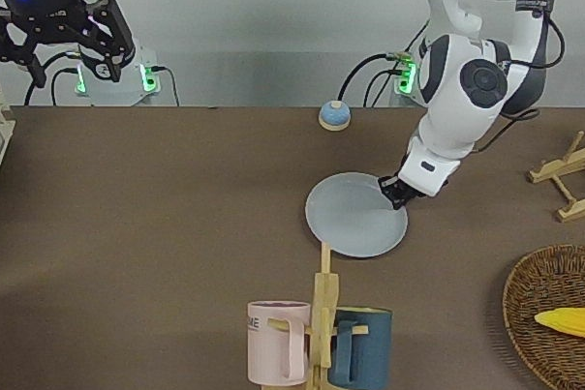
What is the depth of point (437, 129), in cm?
85.5
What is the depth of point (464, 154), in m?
0.887
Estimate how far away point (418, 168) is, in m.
0.893
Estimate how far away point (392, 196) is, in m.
1.037
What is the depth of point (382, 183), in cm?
101.4
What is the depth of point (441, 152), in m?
0.881
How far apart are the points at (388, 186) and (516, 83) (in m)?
0.260
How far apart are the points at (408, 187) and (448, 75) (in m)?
0.234
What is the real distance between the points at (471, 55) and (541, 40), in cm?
13.0
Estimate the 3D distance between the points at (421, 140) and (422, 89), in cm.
7.6
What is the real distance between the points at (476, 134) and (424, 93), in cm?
10.3
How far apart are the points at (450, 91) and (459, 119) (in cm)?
4.0
